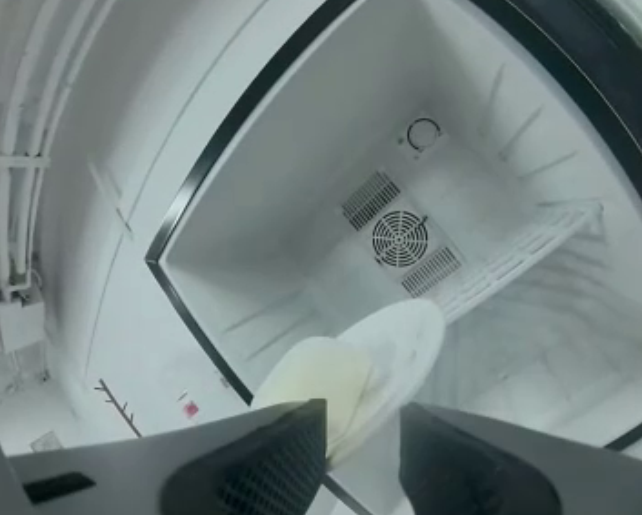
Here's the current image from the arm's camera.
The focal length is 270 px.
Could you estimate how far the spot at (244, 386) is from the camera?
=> roughly 27.5 cm
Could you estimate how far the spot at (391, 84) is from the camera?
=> roughly 26.5 cm
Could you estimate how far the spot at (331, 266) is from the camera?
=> roughly 43.6 cm
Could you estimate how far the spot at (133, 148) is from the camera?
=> roughly 135.7 cm
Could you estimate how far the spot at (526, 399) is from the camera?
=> roughly 24.0 cm
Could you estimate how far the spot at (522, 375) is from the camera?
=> roughly 27.7 cm
